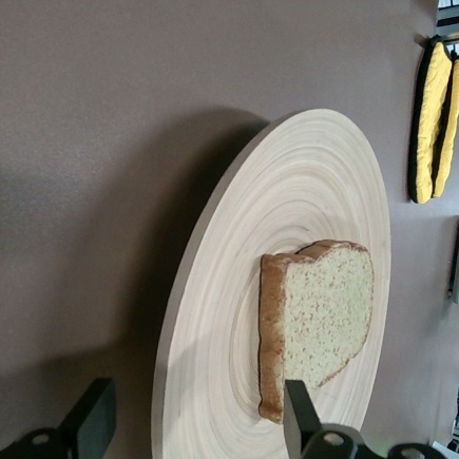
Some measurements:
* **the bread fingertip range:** 0.16 m
